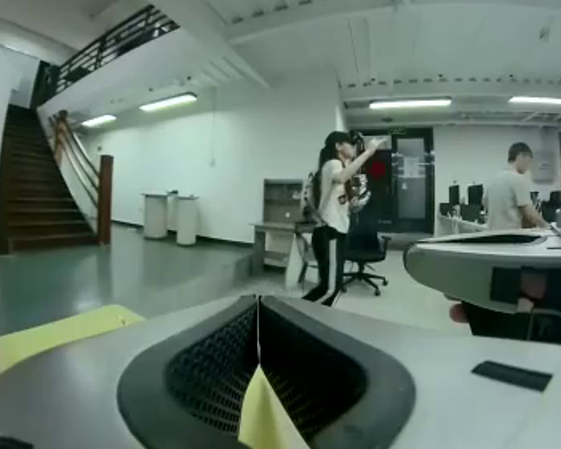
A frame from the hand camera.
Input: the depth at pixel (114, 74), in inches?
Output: 106.4
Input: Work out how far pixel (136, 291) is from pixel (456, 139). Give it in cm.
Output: 592.8
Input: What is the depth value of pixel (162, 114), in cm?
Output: 387.6
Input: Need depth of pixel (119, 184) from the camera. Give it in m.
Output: 4.436
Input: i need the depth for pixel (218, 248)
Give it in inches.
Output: 140.4
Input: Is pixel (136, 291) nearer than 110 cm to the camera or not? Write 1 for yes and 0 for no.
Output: 0
